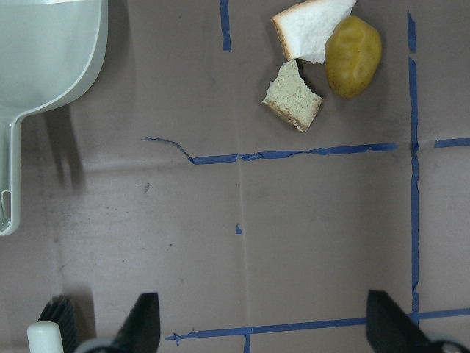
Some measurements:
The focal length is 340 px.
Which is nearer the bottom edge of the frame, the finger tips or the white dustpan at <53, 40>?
the finger tips
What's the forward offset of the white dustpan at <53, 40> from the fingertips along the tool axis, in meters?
0.288 m
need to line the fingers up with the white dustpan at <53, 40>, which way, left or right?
left
